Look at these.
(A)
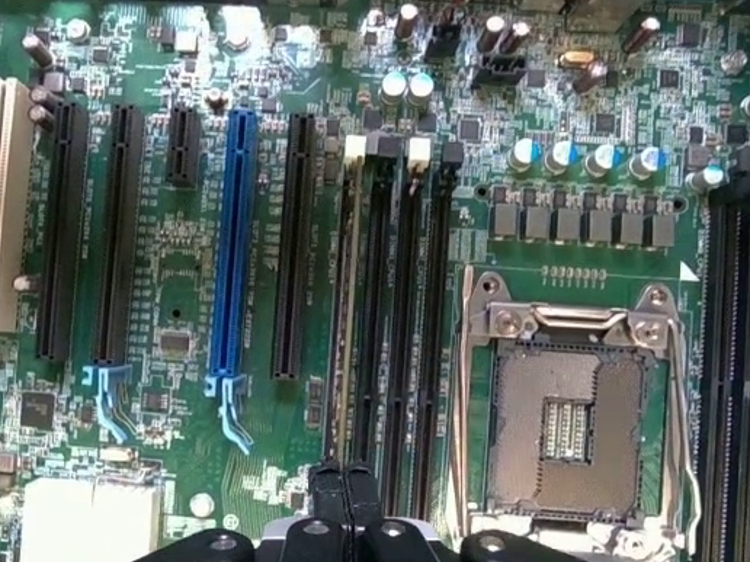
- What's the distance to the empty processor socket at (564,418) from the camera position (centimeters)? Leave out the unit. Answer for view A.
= 19.0
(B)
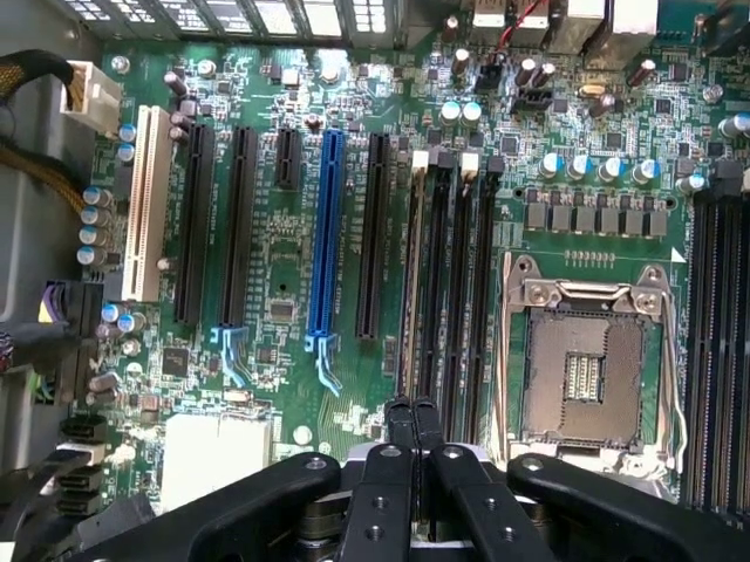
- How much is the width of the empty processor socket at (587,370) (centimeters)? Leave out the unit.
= 4.8
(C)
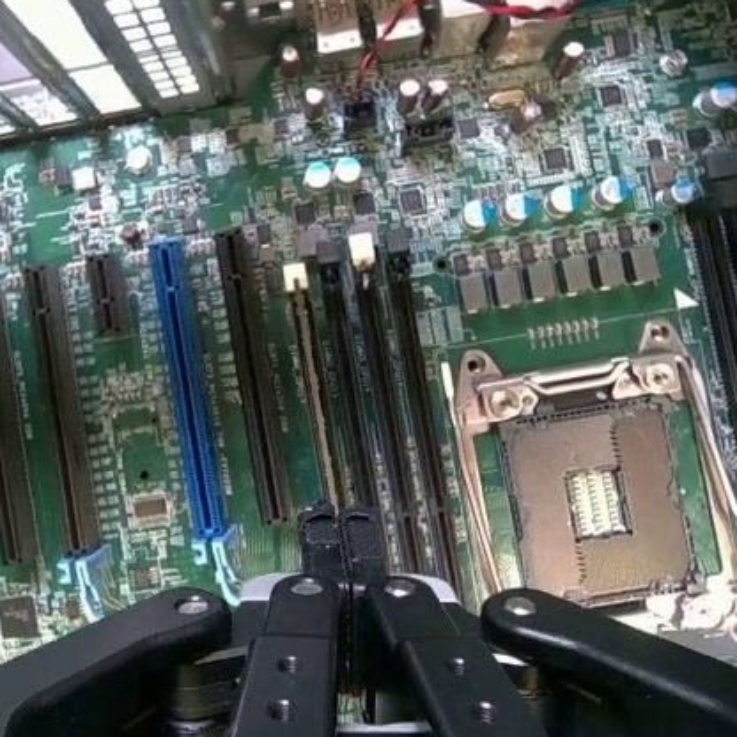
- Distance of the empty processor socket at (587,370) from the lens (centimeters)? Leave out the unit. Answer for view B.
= 19.8
